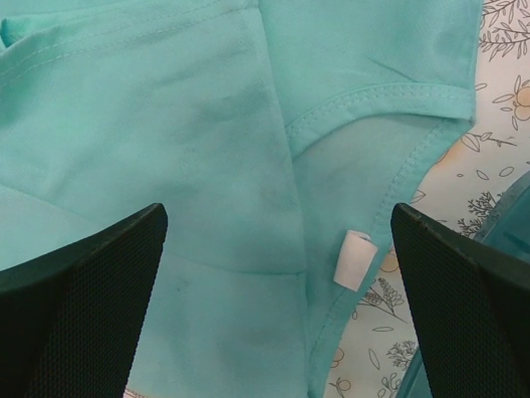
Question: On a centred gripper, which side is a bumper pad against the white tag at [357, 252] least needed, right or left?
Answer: left

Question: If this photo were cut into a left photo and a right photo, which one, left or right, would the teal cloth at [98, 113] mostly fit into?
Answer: left

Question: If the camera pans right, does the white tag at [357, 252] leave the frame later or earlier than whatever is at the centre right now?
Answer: later

